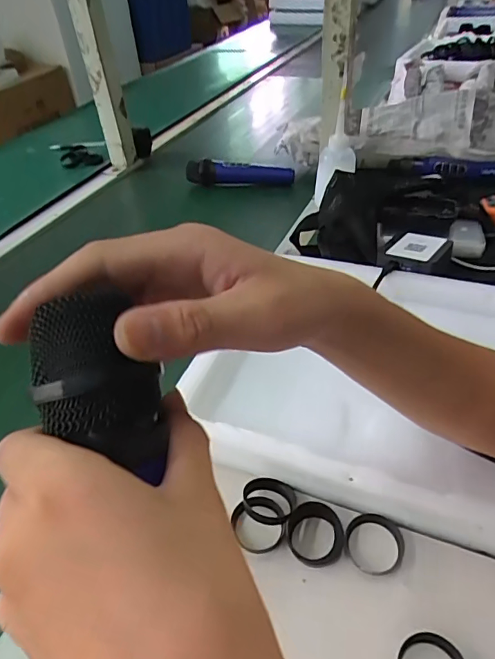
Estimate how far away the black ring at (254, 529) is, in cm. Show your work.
Edge pixels: (258, 497), (258, 554)
Real size parallel to the image plane ~ 4.6 cm
Size in pixels = 554 - 497 = 57 px
Focal length ~ 460 px
Distance = focal length * real size / size in pixels = 460 * 4.6 / 57 = 37.1 cm
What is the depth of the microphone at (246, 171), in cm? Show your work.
Edge pixels: (185, 172), (294, 172)
Real size parallel to the image plane ~ 20.6 cm
Size in pixels = 294 - 185 = 109 px
Distance = focal length * real size / size in pixels = 460 * 20.6 / 109 = 86.9 cm
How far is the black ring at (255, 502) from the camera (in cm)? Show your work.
Edge pixels: (242, 501), (296, 501)
Real size parallel to the image plane ~ 4.4 cm
Size in pixels = 296 - 242 = 54 px
Distance = focal length * real size / size in pixels = 460 * 4.4 / 54 = 37.5 cm
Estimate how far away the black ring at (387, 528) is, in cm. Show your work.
Edge pixels: (374, 513), (374, 576)
Real size parallel to the image plane ~ 4.8 cm
Size in pixels = 576 - 513 = 63 px
Distance = focal length * real size / size in pixels = 460 * 4.8 / 63 = 35.0 cm
